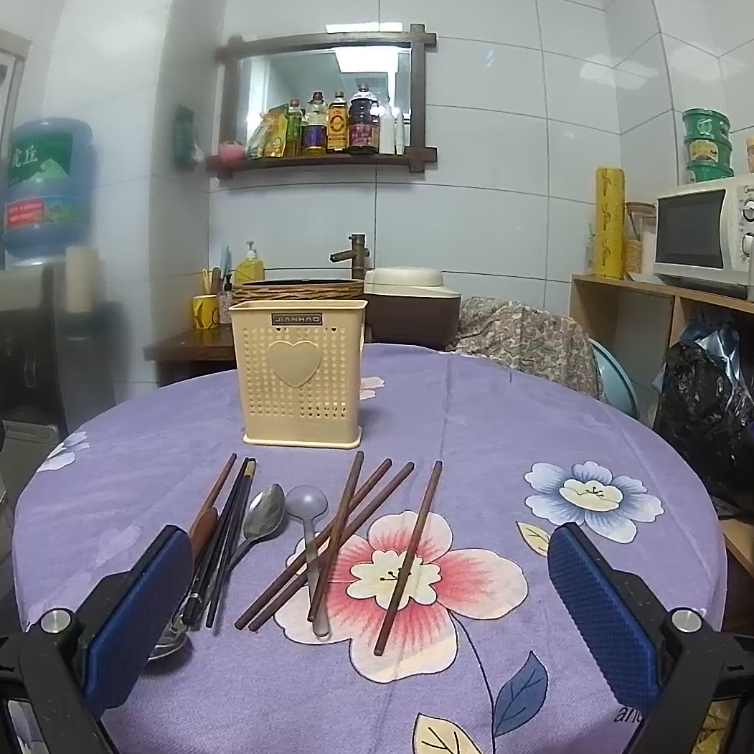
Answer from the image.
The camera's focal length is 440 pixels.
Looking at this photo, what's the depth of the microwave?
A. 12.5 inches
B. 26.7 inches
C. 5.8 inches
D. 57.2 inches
B.
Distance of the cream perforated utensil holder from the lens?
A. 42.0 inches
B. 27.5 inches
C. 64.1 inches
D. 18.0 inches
D.
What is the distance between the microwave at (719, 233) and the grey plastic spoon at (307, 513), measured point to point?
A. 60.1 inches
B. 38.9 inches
B.
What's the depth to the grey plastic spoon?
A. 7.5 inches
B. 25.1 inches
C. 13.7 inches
C.
